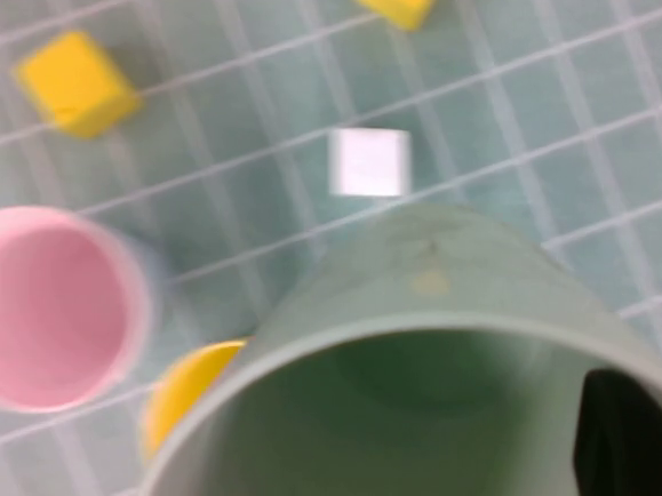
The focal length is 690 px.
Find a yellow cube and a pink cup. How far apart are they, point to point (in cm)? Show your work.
Yellow cube: at (77, 87), depth: about 33.2 cm
Pink cup: at (74, 290), depth: about 34.1 cm
Offset across the image: about 9.8 cm
Depth offset = 34.1 - 33.2 = 0.9 cm
Straight-line distance = sqrt(offset across the image^2 + depth offset^2) = sqrt(9.8^2 + 0.9^2) = 9.8 cm
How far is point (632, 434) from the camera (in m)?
0.091
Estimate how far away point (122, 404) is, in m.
0.372
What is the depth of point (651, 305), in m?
0.398
